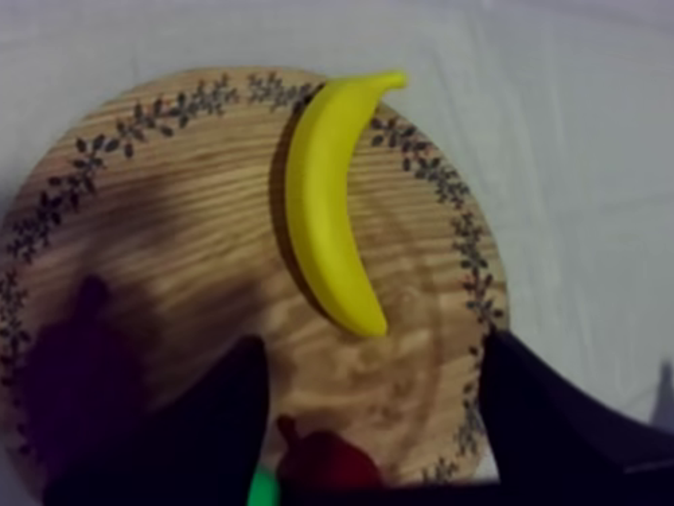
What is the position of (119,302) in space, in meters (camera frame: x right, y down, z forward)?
(-0.119, 0.026, 0.266)

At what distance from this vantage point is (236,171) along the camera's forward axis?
29.3 cm

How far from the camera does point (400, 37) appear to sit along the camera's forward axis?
0.34 metres

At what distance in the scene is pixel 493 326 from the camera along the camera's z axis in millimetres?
339

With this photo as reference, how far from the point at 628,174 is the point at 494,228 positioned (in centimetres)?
16.7

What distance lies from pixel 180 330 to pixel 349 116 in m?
0.15

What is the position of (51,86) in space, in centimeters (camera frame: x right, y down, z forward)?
(-16.9, -9.8, 26.2)

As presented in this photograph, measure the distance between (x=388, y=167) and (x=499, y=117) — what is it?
10.9cm

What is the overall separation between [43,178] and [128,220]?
0.06m

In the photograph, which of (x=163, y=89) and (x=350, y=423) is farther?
(x=350, y=423)

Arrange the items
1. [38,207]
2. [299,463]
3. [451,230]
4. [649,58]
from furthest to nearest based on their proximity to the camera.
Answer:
[649,58] → [451,230] → [299,463] → [38,207]

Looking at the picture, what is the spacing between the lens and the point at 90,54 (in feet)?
0.89

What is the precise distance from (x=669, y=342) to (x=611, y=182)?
164 mm

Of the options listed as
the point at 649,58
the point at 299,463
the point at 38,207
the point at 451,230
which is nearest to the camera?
the point at 38,207

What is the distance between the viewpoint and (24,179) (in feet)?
0.84

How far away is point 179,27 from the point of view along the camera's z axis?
29.0 cm

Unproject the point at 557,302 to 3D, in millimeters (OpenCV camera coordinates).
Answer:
(165, 37, 365)

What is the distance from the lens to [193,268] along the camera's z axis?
284 mm

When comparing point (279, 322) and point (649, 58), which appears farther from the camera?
point (649, 58)

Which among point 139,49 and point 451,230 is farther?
point 451,230

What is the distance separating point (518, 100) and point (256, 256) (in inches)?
9.17

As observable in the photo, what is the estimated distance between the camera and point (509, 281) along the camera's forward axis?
0.35 metres

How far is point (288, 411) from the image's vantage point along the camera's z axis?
296 millimetres
